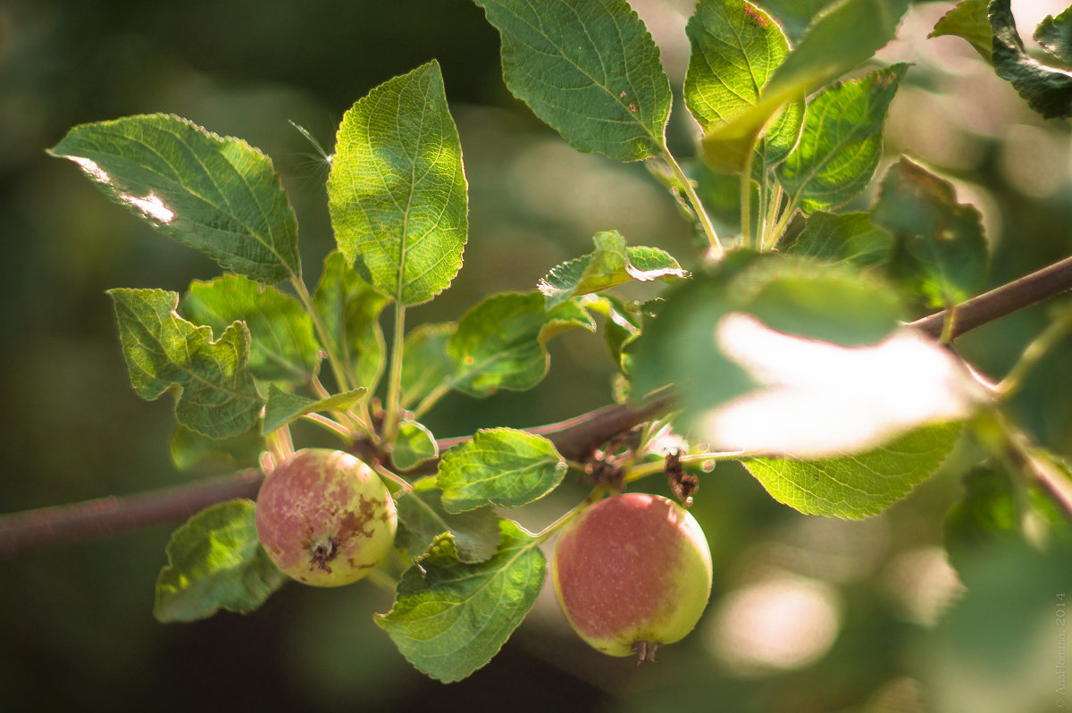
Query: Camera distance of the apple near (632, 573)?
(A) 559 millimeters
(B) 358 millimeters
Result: (B) 358 millimeters
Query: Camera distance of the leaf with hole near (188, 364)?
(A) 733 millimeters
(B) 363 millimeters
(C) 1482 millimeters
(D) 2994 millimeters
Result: (B) 363 millimeters
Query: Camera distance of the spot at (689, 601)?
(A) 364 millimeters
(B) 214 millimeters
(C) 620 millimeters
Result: (A) 364 millimeters
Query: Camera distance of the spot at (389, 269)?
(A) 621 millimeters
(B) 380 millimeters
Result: (B) 380 millimeters
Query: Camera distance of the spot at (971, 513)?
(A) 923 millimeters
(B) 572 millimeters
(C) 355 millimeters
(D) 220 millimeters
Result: (C) 355 millimeters
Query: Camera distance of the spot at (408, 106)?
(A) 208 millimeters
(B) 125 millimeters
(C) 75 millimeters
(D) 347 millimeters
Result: (D) 347 millimeters
